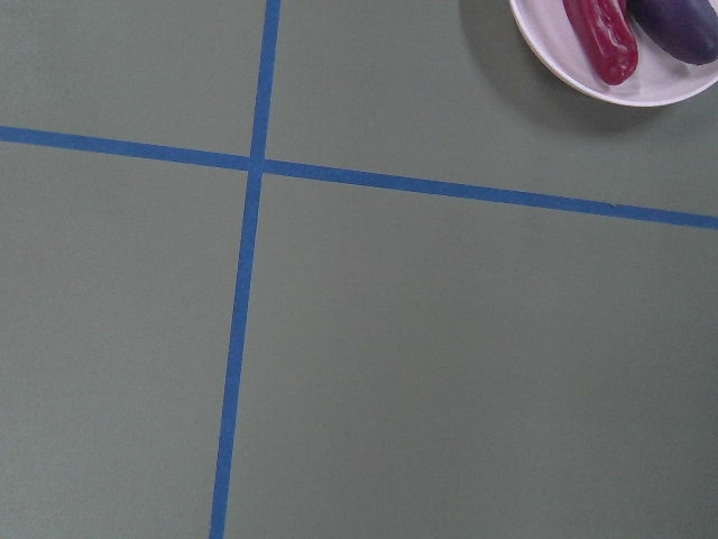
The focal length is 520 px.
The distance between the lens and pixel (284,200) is 0.370 m.
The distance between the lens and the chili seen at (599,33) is 0.361 m.
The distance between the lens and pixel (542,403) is 0.391 m.
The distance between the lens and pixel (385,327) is 0.378 m.
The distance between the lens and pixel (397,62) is 0.376 m.
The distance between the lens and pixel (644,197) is 0.397 m.
